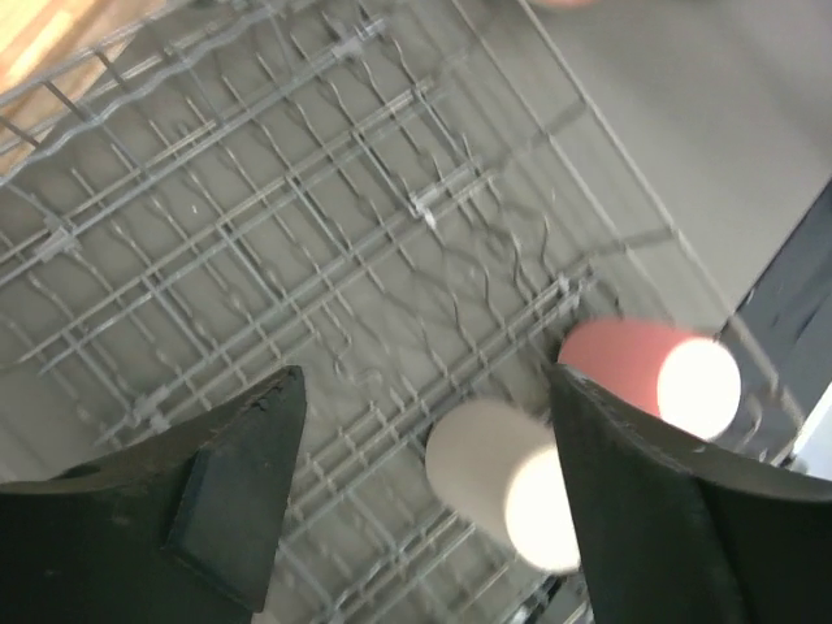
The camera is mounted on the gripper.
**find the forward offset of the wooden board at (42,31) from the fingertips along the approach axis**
223 mm

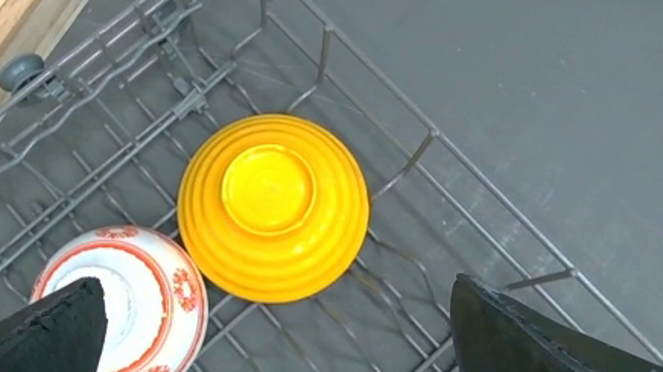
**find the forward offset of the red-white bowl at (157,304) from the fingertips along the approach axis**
99 mm

